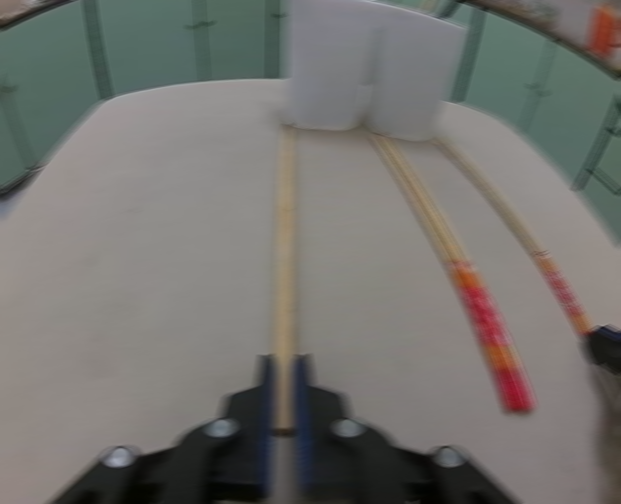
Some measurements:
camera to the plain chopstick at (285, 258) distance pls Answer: approximately 164 mm
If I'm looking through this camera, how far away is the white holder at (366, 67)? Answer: approximately 242 mm
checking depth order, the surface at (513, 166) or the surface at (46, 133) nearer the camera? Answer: the surface at (513, 166)
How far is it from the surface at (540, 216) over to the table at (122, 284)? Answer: approximately 311 mm
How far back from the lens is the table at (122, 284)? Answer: approximately 145 mm
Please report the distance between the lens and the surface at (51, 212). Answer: approximately 183 mm
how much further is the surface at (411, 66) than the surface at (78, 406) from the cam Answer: approximately 134 mm
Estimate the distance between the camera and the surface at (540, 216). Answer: approximately 231 mm
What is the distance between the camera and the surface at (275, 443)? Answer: approximately 103 mm
